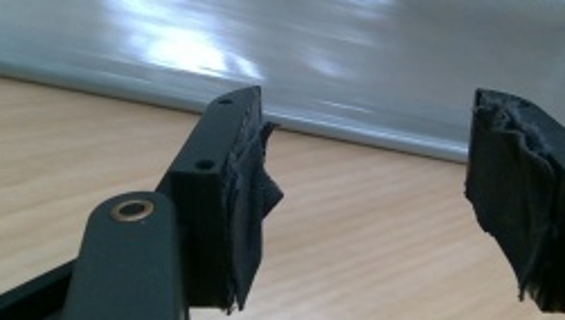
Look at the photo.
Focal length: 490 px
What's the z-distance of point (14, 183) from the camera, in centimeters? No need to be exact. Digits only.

19

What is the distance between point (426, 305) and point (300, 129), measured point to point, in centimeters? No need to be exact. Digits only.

10

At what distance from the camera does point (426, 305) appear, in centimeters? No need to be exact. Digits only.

18

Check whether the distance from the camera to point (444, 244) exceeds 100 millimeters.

yes

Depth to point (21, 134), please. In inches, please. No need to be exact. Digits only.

8

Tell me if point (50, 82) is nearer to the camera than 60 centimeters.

yes

